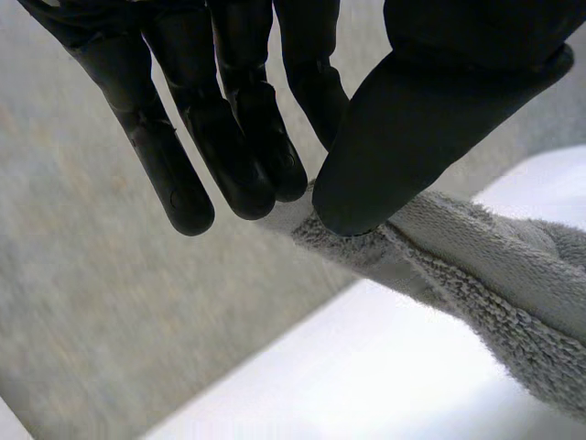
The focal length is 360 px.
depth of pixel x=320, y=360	56 cm.
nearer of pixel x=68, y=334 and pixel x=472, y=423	Pixel x=472, y=423.
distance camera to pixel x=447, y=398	37 cm.
